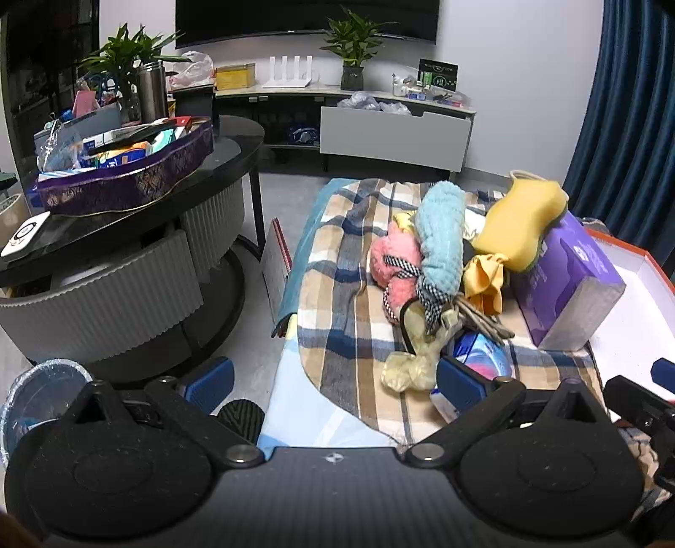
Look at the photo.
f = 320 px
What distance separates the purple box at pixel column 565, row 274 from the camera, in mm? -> 192 mm
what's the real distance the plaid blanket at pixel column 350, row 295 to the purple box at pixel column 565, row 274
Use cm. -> 17.4 cm
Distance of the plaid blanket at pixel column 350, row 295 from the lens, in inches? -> 10.1 in
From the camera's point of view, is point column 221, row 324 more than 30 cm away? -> yes
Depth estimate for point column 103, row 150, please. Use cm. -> 23.7 cm
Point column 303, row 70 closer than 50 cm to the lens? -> no
